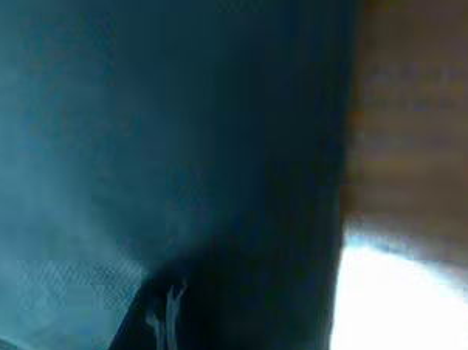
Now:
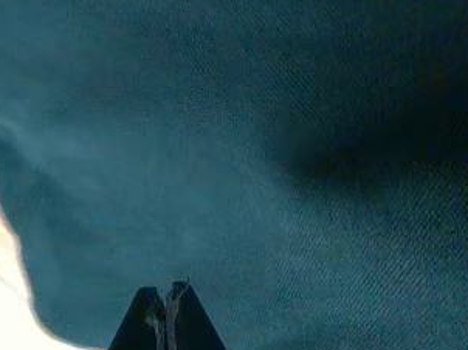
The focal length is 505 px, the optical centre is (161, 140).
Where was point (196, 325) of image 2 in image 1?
on the gripper
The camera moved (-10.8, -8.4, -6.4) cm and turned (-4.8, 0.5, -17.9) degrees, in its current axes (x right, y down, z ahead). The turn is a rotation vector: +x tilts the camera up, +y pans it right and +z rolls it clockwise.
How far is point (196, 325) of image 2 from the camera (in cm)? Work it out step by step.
Same point in image 1: it moves with the camera, so can't triangulate
Depth ≈ 7.5 cm
